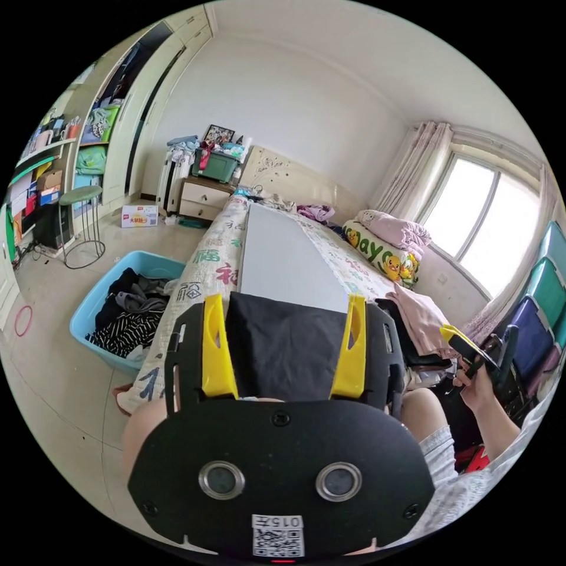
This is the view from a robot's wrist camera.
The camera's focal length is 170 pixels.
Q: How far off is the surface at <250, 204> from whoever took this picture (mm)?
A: 1331 millimetres
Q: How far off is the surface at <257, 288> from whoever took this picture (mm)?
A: 469 millimetres
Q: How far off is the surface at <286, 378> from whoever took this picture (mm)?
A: 279 millimetres
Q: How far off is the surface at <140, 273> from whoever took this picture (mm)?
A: 679 millimetres
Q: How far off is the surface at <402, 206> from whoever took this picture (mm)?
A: 1702 millimetres
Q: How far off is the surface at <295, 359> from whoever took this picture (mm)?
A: 320 millimetres
